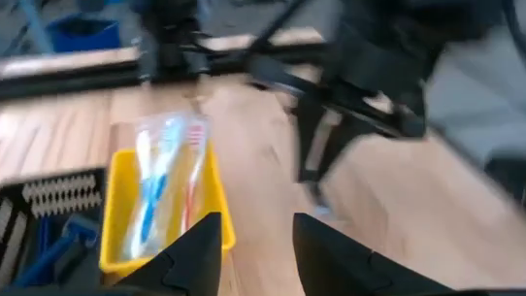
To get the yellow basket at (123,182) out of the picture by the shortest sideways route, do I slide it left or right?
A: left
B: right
A: left
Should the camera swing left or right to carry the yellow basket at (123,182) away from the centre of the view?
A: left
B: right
B: right
